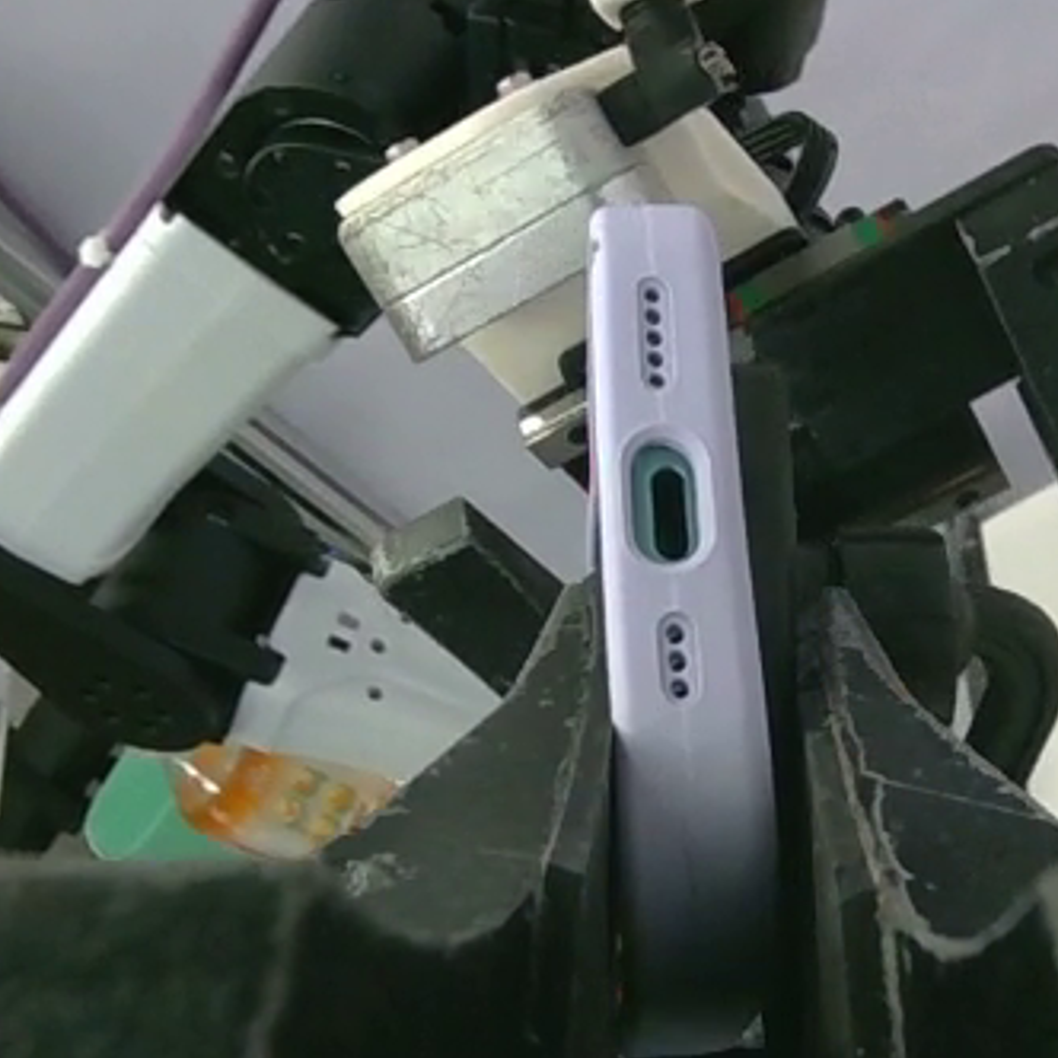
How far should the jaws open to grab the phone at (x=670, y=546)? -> roughly 1.2 centimetres
